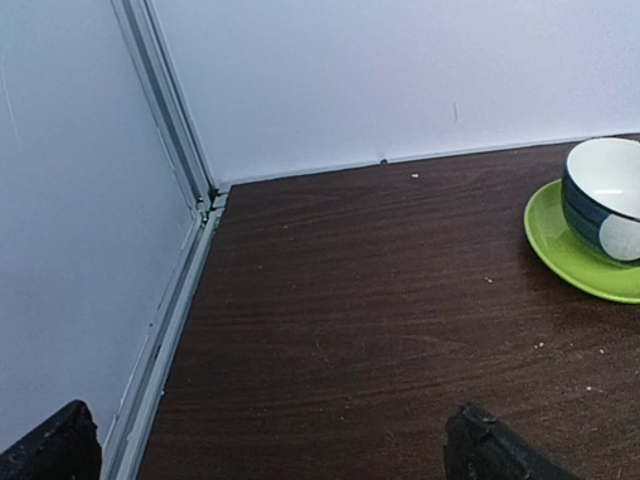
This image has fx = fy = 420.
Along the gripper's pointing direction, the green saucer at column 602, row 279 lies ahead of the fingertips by 13 cm.
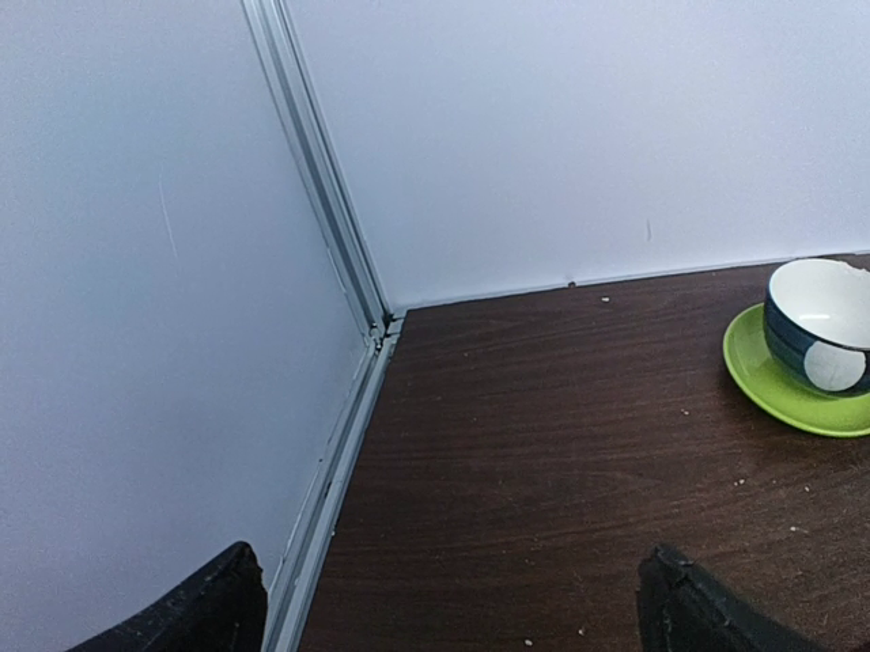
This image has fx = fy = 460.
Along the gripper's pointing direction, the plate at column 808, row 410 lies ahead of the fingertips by 13 cm.
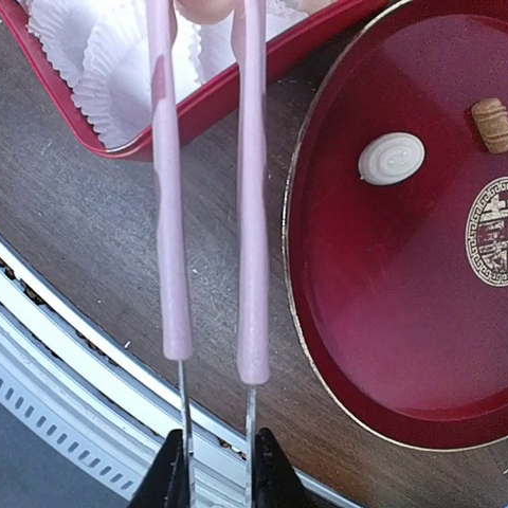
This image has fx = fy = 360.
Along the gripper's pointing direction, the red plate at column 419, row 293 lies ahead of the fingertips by 10 cm.
